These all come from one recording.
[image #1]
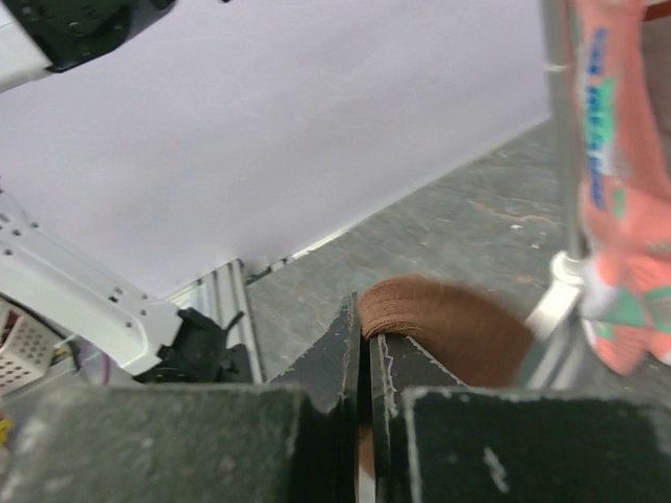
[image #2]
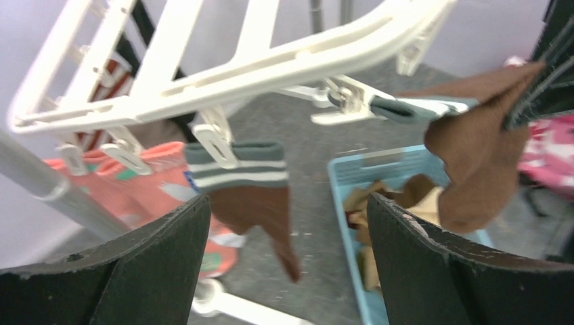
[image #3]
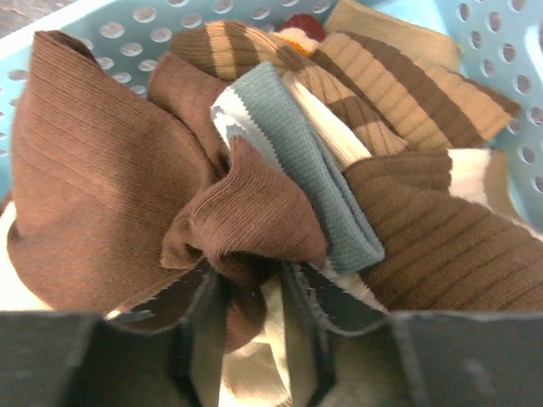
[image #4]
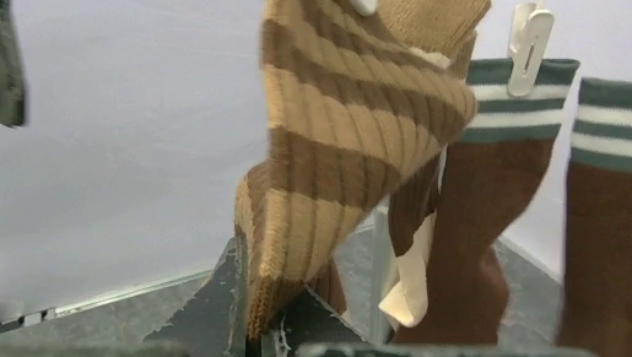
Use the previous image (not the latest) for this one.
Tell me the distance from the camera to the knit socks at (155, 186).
12.1 centimetres
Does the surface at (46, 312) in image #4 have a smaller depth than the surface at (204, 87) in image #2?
nope
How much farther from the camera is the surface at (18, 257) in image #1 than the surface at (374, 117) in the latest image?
26.5 centimetres
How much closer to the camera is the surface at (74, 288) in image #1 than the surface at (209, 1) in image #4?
25.4 centimetres
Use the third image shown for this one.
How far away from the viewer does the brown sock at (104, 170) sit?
11.7 centimetres
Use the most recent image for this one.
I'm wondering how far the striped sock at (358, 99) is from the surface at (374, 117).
0.5 centimetres
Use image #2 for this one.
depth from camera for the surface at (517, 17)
62.9 centimetres
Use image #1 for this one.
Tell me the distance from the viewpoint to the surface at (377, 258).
65.9 centimetres
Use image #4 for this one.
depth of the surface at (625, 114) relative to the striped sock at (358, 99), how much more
16.5 centimetres
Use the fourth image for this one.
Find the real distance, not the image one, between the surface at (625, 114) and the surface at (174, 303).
55.5 centimetres
